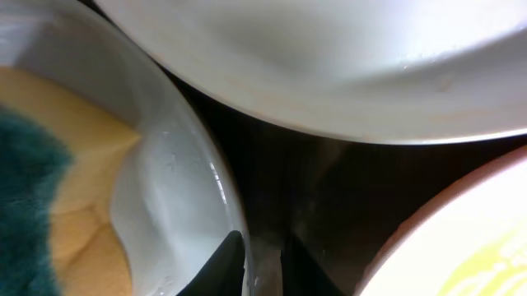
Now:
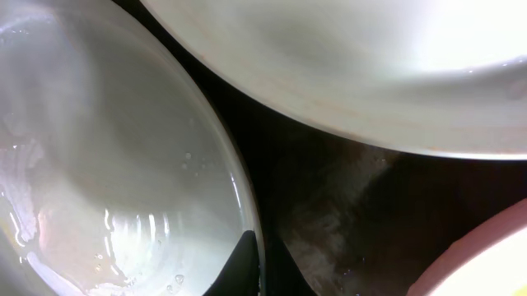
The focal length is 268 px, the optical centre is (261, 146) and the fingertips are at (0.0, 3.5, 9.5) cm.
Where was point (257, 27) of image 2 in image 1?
[220, 28]
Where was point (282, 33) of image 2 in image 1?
[247, 33]
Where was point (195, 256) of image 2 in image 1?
[184, 254]
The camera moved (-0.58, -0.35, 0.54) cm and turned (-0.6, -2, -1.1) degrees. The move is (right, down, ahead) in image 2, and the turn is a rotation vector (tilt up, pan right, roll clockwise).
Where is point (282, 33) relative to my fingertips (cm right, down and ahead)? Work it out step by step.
Same point in image 1: (247, 33)
Lens distortion: small
Without the rotation = (247, 33) rotated by (0.6, 2, 1.1) degrees = (259, 30)
Parallax in x = 259 - 282 = -23 px
Pixels from centre = 259 - 261 = -2 px
Depth = (focal length × move right - pixels from centre × move ahead) / parallax = (268 × (-0.58) - (-2) × 0.54) / (-23) = (-155.44 - (-1.08)) / (-23) = -154.36 / (-23) = 6.7 cm
Right of the camera = (x - centre x) × depth / focal length = (282 - 261) × 6.7 / 268 = 0.5 cm
Down from the camera = (y - centre y) × depth / focal length = (33 - 146) × 6.7 / 268 = -2.8 cm
Offset = (right, down, depth) - fingertips = (0.5, -2.8, 6.7) - (0.0, 3.5, 9.5) = (0.5, -6.3, -2.8) cm
Would the fingertips close on that exact spot? no
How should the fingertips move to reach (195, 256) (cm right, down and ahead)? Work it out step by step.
Same point in image 1: (184, 254)
Lens distortion: small
Without the rotation = (184, 254) rotated by (0.6, 2, 1.1) degrees = (192, 248)
Parallax in y = 248 - 256 = -8 px, too small to triangulate
Depth ≈ 11.0 cm
Right of the camera = (x - centre x) × depth / focal length = (195 - 261) × 11.0 / 268 = -2.7 cm
Down from the camera = (y - centre y) × depth / focal length = (256 - 146) × 11.0 / 268 = 4.5 cm
Offset = (right, down, depth) - fingertips = (-2.7, 4.5, 11.0) - (0.0, 3.5, 9.5) = (-2.7, 1.0, 1.5) cm
Would the fingertips close on that exact spot? maybe
